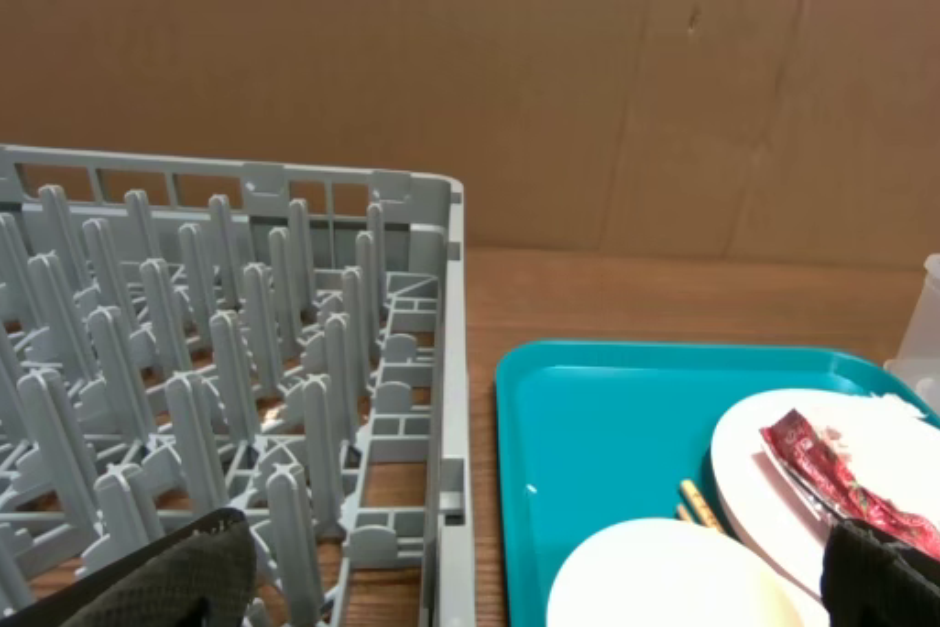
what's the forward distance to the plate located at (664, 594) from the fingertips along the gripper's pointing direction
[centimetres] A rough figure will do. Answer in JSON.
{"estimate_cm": 5}
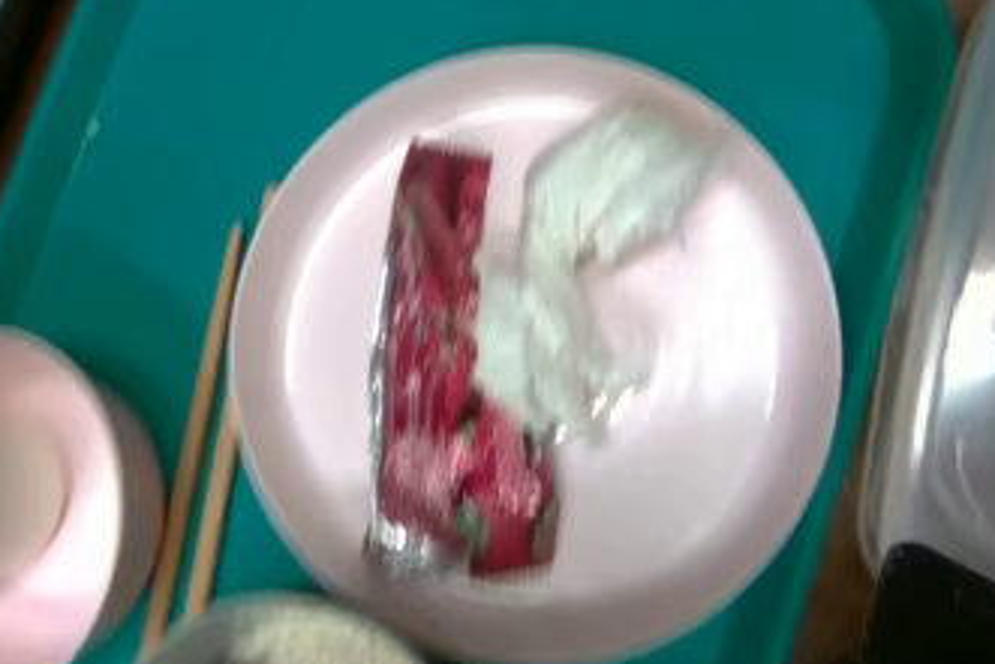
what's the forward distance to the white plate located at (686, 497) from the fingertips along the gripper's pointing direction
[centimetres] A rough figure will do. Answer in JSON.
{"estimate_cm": 16}
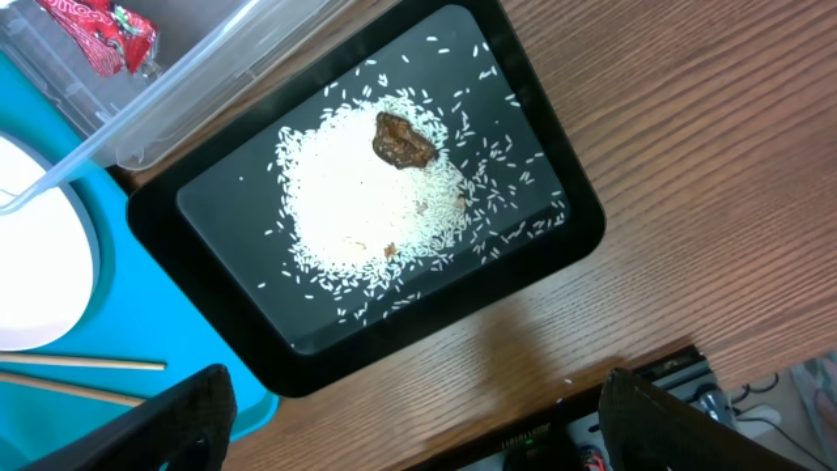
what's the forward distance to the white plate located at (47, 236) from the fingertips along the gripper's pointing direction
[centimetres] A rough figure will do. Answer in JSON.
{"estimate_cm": 22}
